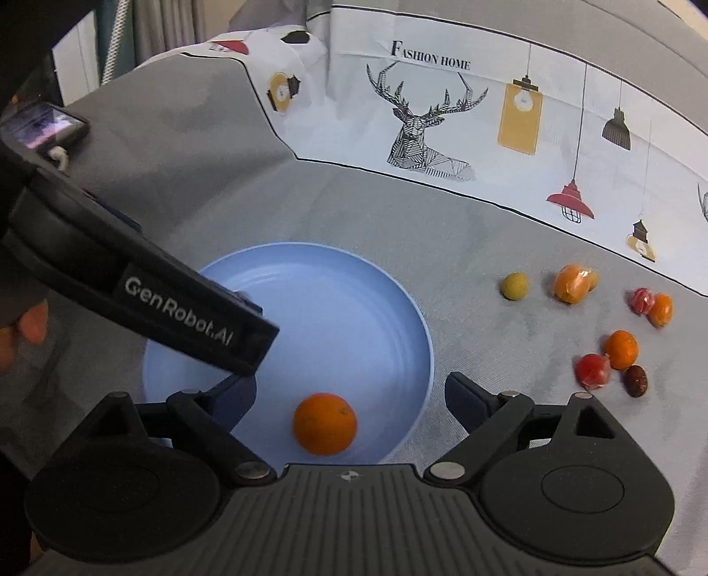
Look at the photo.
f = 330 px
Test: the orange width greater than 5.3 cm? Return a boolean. false
